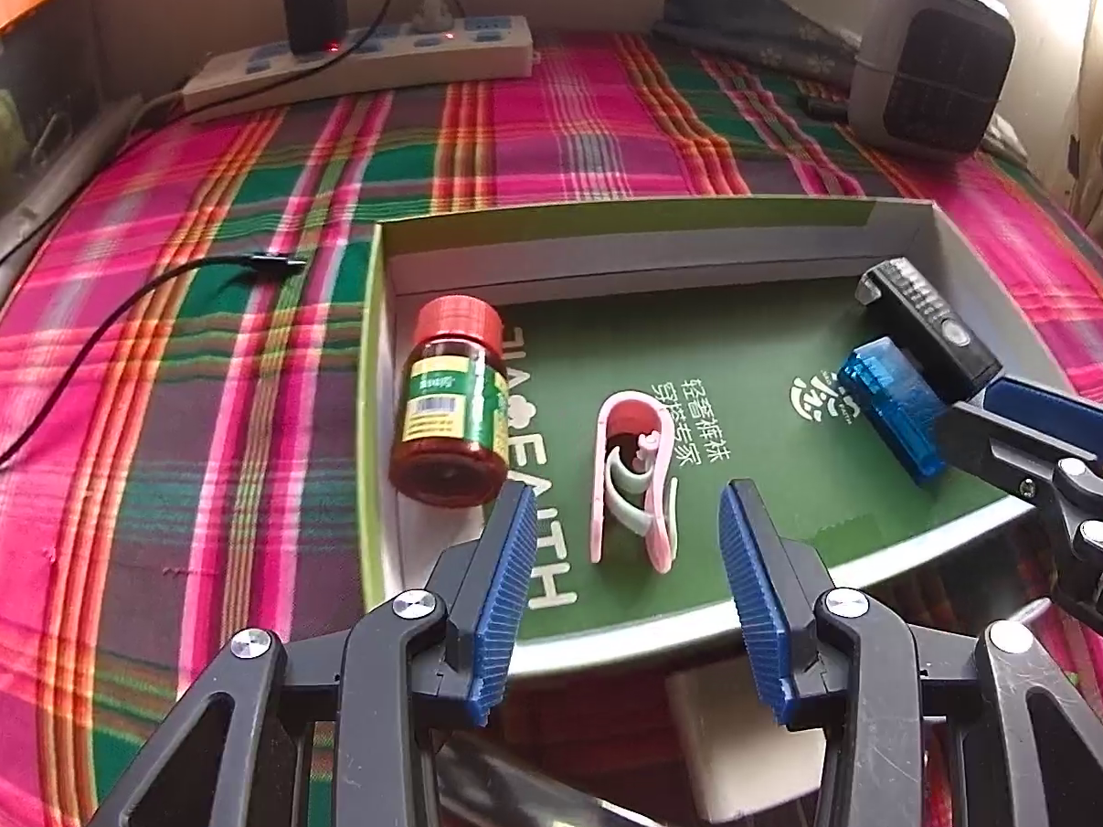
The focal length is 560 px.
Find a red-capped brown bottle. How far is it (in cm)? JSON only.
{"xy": [452, 407], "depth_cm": 13.5}
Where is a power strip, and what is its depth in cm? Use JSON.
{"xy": [370, 68], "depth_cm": 31.0}
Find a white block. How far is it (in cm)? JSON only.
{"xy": [743, 743], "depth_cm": 10.3}
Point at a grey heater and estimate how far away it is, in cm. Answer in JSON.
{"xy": [936, 68], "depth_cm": 29.5}
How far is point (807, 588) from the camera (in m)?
0.081
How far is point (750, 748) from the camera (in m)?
0.102
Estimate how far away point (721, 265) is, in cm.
22.4
